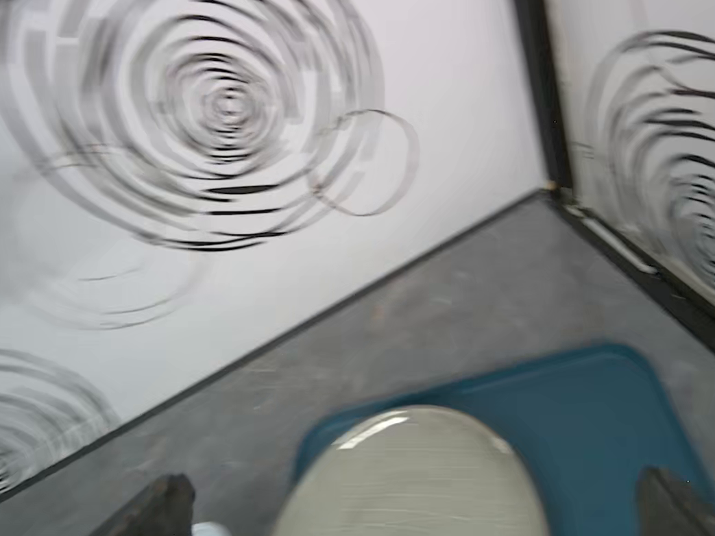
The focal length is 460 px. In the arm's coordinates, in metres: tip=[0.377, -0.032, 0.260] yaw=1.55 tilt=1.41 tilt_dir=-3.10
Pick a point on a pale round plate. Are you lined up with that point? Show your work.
Pale round plate: pixel (406, 534)
Where the gripper would land if lowered straight down: below the picture
Gap right in the picture ≈ -0.096 m
Gap up in the picture ≈ 0.098 m
Picture right, in the arm's axes = (cos(yaw), sin(yaw)) = (cos(1.55), sin(1.55)) = (0.021, 1.000)
Picture up, in the arm's axes = (-sin(yaw), cos(yaw)) = (-1.000, 0.021)
Move = gap right · picture right + gap up · picture up = -0.096 · (0.021, 1.000) + 0.098 · (-1.000, 0.021) = (-0.100, -0.094) m
New position = tip + move = (0.377, -0.032) + (-0.100, -0.094) = (0.277, -0.126) m
Distance to move = √((-0.100)² + (-0.094)²) = 0.137 m
Lined up (within 0.02 m)? 0.137 ≥ 0.02, so no
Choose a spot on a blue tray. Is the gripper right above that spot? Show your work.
Blue tray: pixel (591, 406)
Where the gripper would land if lowered straight down: below the picture
Gap right in the picture ≈ 0.053 m
Gap up in the picture ≈ 0.163 m
Picture right, in the arm's axes = (cos(yaw), sin(yaw)) = (cos(1.55), sin(1.55)) = (0.021, 1.000)
Picture up, in the arm's axes = (-sin(yaw), cos(yaw)) = (-1.000, 0.021)
Move = gap right · picture right + gap up · picture up = 0.053 · (0.021, 1.000) + 0.163 · (-1.000, 0.021) = (-0.162, 0.056) m
New position = tip + move = (0.377, -0.032) + (-0.162, 0.056) = (0.215, 0.024) m
Distance to move = √((-0.162)² + 0.056²) = 0.171 m
Lined up (within 0.02 m)? 0.171 ≥ 0.02, so no
